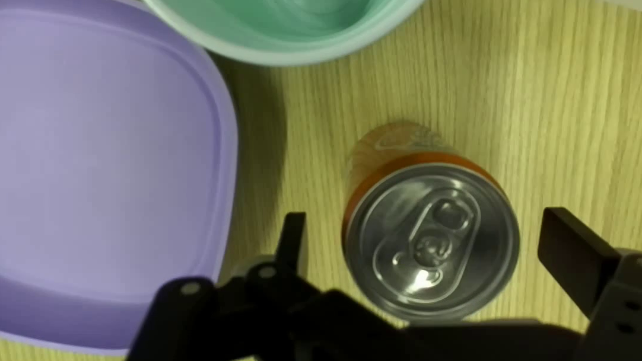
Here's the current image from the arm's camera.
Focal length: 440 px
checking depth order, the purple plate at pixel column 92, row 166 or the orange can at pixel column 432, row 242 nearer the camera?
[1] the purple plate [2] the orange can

[2] the orange can

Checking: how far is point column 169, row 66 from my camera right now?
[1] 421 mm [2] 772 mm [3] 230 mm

[3] 230 mm

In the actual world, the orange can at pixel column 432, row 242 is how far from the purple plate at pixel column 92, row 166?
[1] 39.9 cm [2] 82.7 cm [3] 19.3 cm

[3] 19.3 cm

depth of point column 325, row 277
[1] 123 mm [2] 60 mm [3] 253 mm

[3] 253 mm

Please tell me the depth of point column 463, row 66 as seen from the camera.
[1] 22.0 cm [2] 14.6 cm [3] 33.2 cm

[1] 22.0 cm

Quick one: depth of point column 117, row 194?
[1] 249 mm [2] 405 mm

[1] 249 mm

